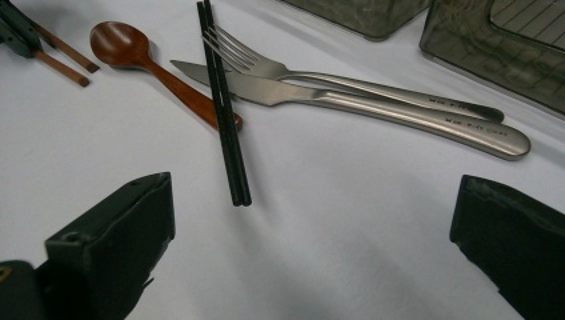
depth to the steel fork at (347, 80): 184 millimeters
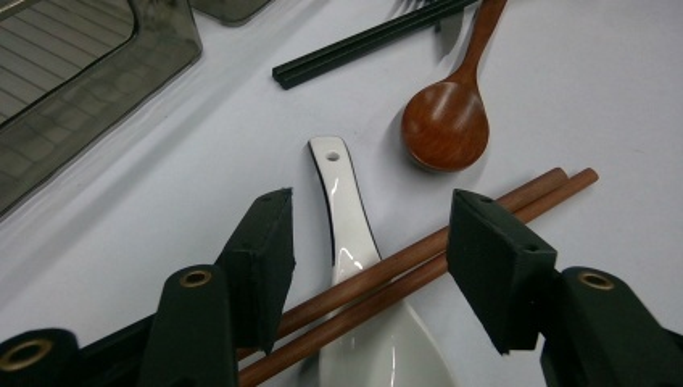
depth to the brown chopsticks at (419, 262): 130 millimeters
